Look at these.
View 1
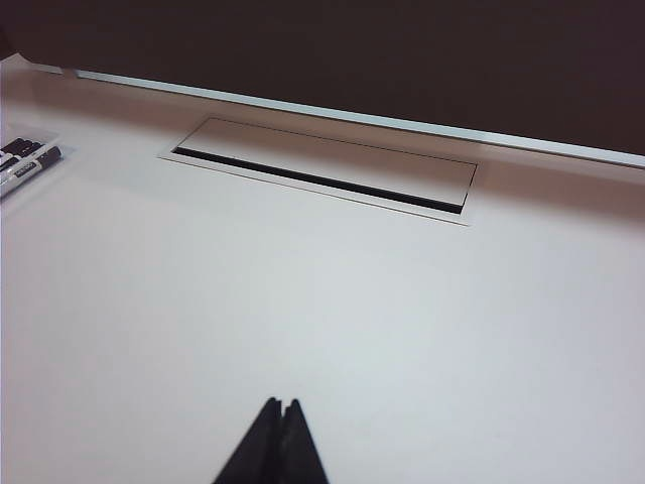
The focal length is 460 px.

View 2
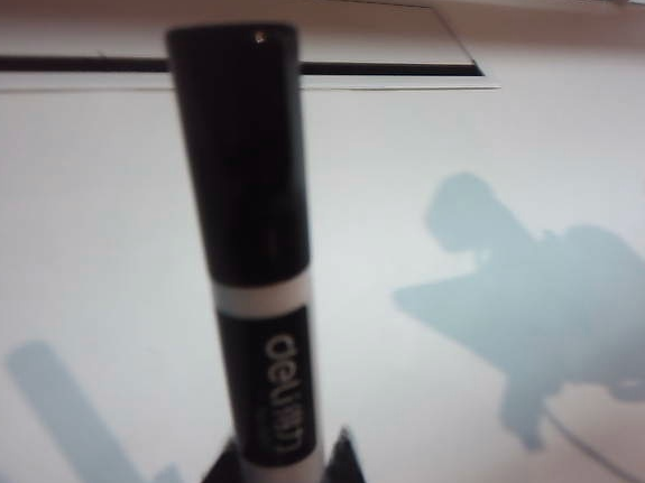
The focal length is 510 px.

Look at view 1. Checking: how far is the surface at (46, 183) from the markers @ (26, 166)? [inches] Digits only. 1.3
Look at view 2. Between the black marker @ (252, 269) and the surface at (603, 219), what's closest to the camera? black marker @ (252, 269)
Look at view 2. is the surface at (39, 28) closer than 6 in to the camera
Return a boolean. False
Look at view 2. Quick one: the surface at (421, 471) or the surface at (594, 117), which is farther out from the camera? surface at (594, 117)
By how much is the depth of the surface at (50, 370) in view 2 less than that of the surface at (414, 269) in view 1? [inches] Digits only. 8.9
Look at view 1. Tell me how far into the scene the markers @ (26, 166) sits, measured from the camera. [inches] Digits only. 22.2
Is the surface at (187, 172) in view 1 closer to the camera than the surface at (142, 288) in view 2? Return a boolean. False
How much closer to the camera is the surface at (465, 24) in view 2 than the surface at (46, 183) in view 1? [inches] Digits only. 3.9
